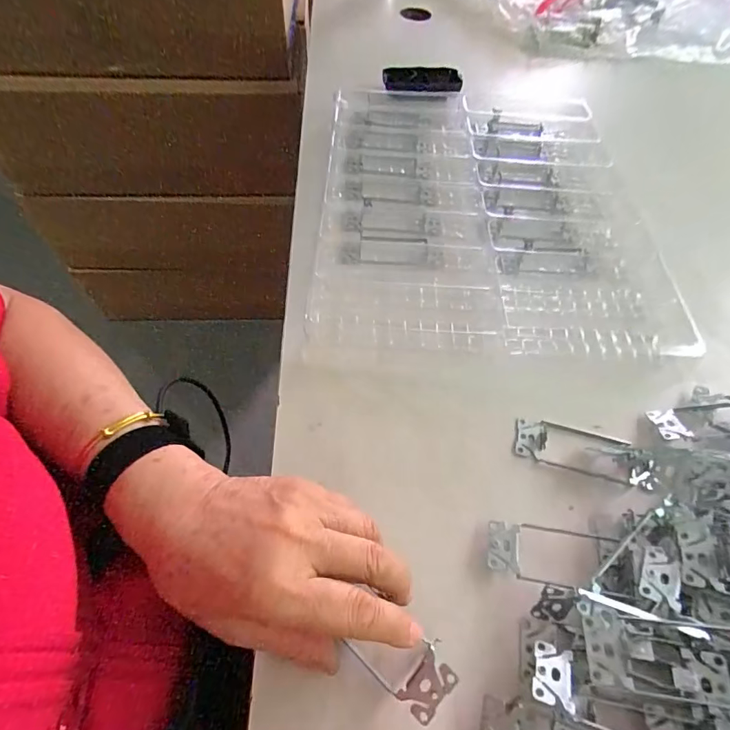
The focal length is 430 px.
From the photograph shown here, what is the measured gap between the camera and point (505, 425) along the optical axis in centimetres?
34.6

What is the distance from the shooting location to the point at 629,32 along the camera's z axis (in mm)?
725

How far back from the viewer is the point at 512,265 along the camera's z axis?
1.449ft

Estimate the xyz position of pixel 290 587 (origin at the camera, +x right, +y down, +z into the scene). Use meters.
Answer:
(-0.036, 0.107, 0.208)

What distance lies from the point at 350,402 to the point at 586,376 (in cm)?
20.4

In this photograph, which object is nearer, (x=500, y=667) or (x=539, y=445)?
(x=500, y=667)

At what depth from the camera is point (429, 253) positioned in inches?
17.24

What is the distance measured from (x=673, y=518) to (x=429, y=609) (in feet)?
0.56

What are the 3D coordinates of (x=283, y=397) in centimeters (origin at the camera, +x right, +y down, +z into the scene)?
(-6.7, 2.6, 35.4)

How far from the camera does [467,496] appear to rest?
31.5cm

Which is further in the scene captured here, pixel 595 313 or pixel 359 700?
pixel 595 313

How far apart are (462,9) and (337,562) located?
0.96m

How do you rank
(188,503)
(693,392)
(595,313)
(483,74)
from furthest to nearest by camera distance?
1. (483,74)
2. (595,313)
3. (693,392)
4. (188,503)

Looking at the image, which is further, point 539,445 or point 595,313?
point 595,313

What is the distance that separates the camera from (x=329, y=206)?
0.48 meters

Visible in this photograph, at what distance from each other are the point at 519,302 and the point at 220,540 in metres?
0.33

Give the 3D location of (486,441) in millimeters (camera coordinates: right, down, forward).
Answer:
(95, 60, 340)

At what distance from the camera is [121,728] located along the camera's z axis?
25.7 cm

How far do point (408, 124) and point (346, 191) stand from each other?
0.512ft

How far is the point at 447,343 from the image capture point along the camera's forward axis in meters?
0.38

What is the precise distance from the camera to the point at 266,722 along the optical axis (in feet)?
0.80

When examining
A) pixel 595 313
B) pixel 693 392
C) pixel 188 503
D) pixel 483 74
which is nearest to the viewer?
pixel 188 503

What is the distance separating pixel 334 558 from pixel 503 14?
90.3cm
